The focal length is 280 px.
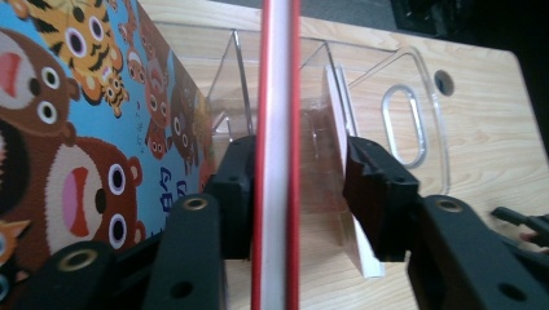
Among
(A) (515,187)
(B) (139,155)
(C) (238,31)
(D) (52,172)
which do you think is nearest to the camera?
(D) (52,172)

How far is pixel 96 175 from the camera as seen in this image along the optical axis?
90 mm

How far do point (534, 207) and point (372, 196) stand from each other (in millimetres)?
631

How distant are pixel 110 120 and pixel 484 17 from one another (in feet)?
5.884

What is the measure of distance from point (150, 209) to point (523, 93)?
754 millimetres

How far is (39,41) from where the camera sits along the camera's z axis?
7.3cm

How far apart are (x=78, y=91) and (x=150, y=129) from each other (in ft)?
0.168

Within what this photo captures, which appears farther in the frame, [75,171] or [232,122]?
[232,122]

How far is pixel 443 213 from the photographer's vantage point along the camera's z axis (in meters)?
0.066

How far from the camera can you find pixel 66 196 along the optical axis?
76 millimetres

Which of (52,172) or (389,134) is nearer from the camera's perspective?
(52,172)

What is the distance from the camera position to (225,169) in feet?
0.272

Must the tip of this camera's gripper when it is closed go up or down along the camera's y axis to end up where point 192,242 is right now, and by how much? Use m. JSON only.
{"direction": "down", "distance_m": 0.017}

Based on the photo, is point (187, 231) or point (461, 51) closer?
point (187, 231)

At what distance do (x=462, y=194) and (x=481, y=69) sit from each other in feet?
0.888

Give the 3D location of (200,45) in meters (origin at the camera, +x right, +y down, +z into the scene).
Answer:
(-0.058, -0.085, 0.217)

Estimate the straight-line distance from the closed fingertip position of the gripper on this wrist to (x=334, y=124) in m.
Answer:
0.129

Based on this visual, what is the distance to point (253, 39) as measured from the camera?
0.221 meters

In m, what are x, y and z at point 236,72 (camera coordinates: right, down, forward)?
(-0.028, -0.060, 0.204)

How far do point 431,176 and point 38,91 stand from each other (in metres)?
0.264

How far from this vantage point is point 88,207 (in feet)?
0.276

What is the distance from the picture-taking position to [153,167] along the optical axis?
13.4cm

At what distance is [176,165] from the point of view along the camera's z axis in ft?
0.552

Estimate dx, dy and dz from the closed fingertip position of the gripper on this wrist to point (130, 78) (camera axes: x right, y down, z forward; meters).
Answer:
(-0.072, -0.035, 0.009)

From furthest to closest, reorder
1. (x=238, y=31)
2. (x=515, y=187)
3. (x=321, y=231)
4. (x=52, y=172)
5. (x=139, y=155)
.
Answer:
(x=515, y=187)
(x=321, y=231)
(x=238, y=31)
(x=139, y=155)
(x=52, y=172)

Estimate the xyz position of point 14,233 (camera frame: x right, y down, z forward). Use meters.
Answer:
(-0.056, 0.017, 0.060)

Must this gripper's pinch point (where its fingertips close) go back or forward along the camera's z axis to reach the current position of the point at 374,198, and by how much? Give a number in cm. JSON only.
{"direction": "back", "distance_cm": 3.0}
